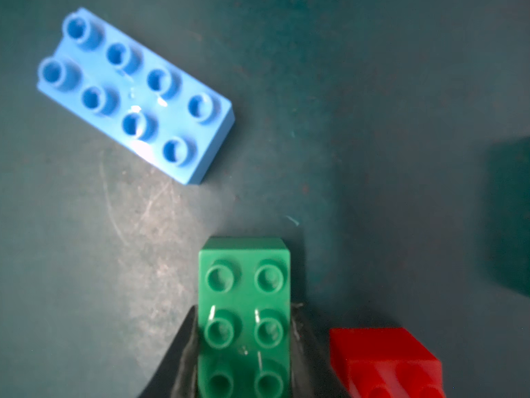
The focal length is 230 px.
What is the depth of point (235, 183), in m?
0.103
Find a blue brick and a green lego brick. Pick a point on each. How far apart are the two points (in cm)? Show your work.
Blue brick: pixel (103, 75), depth ≈ 8.6 cm
Green lego brick: pixel (242, 265), depth ≈ 8.2 cm
Difference in the image plane ≈ 8.3 cm
Depth difference = 8.6 − 8.2 = 0.4 cm
Straight-line distance = √(difference in the image plane² + depth difference²) = √(8.3² + 0.4²) = 8.3 cm
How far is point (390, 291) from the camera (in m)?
0.101
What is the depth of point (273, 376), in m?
0.081
